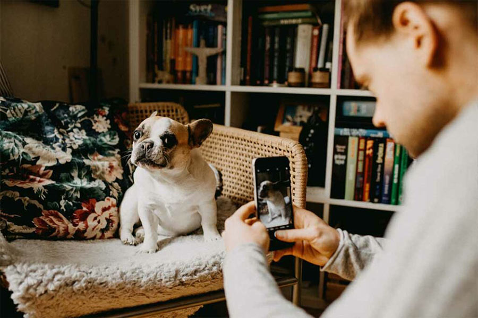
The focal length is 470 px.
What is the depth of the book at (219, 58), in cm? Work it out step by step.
Edge pixels: (221, 25), (219, 85)
Actual size ~ 23.9 cm
Apparent size = sqrt((221 - 219)**2 + (85 - 25)**2) = 60 px
Distance from the camera = focal length * actual size / apparent size = 470 * 23.9 / 60 = 187.2 cm
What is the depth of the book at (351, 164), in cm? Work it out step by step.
Edge pixels: (353, 136), (348, 200)
Actual size ~ 23.0 cm
Apparent size = sqrt((353 - 348)**2 + (200 - 136)**2) = 64 px
Distance from the camera = focal length * actual size / apparent size = 470 * 23.0 / 64 = 168.9 cm
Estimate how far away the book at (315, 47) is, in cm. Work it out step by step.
Edge pixels: (315, 25), (310, 74)
Actual size ~ 18.4 cm
Apparent size = sqrt((315 - 310)**2 + (74 - 25)**2) = 49 px
Distance from the camera = focal length * actual size / apparent size = 470 * 18.4 / 49 = 176.5 cm
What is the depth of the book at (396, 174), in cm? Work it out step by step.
Edge pixels: (397, 144), (393, 204)
Actual size ~ 21.4 cm
Apparent size = sqrt((397 - 393)**2 + (204 - 144)**2) = 60 px
Distance from the camera = focal length * actual size / apparent size = 470 * 21.4 / 60 = 167.6 cm
